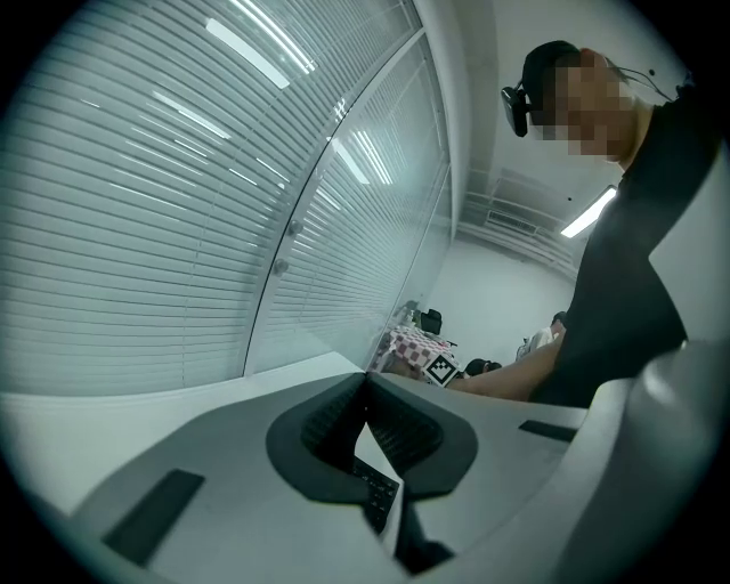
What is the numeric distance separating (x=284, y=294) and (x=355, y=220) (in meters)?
0.372

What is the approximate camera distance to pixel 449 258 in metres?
3.910

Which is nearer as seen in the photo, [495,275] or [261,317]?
[261,317]

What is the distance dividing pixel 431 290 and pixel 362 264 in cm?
350.6

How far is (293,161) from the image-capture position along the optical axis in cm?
32.5

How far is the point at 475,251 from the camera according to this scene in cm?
374.5

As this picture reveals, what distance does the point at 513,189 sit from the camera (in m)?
2.401

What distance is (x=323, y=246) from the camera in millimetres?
535

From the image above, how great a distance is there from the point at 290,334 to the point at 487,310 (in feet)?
14.352

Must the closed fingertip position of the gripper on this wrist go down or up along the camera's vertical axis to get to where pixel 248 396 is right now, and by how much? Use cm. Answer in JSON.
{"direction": "down", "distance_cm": 21.1}

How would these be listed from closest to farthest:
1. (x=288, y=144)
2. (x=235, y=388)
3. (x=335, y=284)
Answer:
(x=288, y=144)
(x=235, y=388)
(x=335, y=284)

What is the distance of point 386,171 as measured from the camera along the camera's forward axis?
65.2 centimetres

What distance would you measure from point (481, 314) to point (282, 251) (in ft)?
14.455

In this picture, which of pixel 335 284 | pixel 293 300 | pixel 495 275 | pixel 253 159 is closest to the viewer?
pixel 253 159

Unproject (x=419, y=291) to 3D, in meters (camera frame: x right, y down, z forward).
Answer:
(0.756, -0.002, 2.381)

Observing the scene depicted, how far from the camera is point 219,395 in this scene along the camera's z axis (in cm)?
29.7

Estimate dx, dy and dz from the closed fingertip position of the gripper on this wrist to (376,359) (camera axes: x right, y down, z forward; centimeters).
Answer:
(11.2, 68.7, 167.3)

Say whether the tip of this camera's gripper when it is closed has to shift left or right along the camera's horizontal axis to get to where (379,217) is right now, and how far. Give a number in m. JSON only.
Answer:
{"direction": "right", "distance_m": 0.054}

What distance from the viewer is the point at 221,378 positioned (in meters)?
0.343

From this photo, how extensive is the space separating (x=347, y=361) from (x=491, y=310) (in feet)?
13.576

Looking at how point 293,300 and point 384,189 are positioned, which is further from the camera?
point 384,189

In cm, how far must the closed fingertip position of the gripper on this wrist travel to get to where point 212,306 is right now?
38.5

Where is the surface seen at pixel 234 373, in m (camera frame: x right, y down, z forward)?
(-0.360, 0.225, 0.378)

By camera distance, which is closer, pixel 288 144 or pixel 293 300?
pixel 288 144

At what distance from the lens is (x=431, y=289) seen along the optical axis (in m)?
3.798

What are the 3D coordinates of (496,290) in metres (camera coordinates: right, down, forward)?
(3.125, -0.030, 3.540)

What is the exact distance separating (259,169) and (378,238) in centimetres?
62.2
